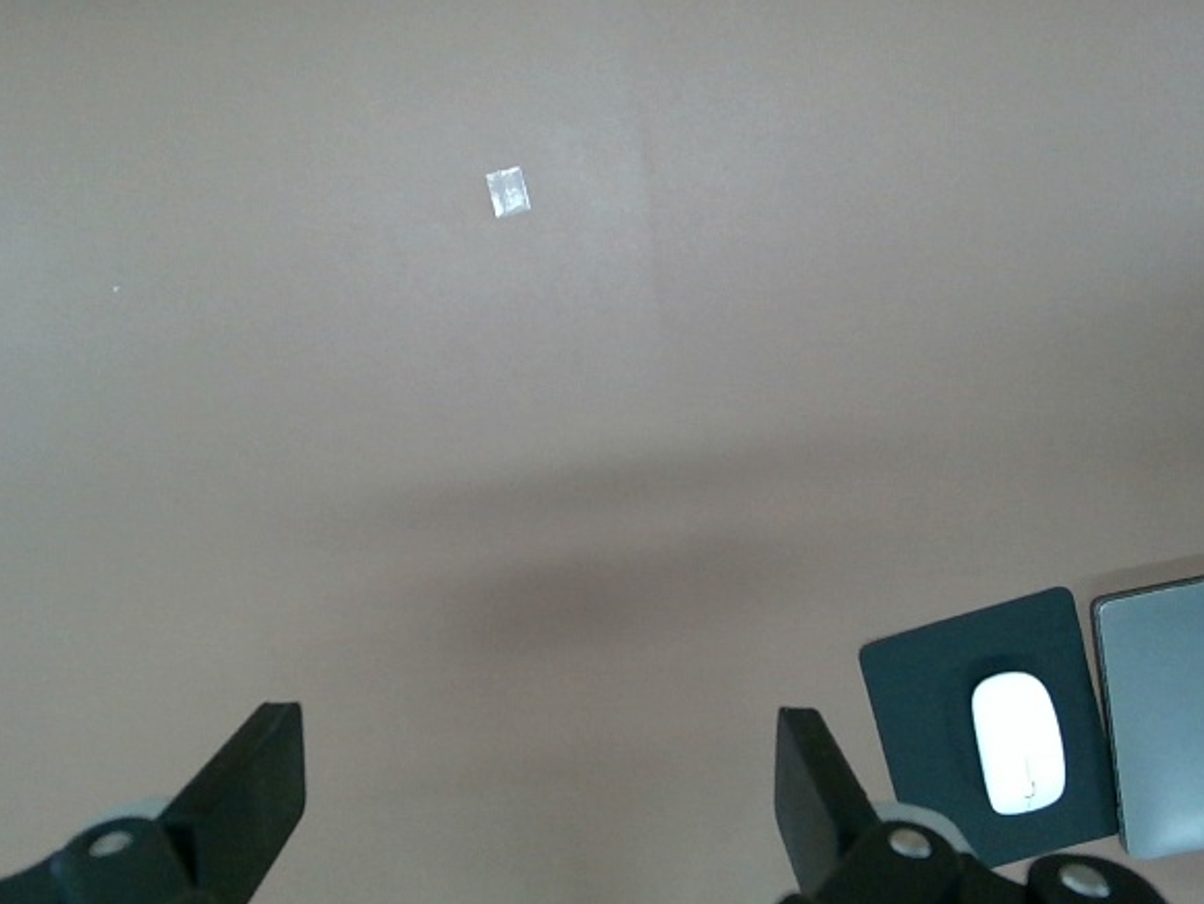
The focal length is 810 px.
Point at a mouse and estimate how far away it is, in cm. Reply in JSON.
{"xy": [1016, 728], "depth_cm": 58.0}
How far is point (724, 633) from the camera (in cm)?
58.7
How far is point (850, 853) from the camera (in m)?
0.106
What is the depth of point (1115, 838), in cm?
61.1
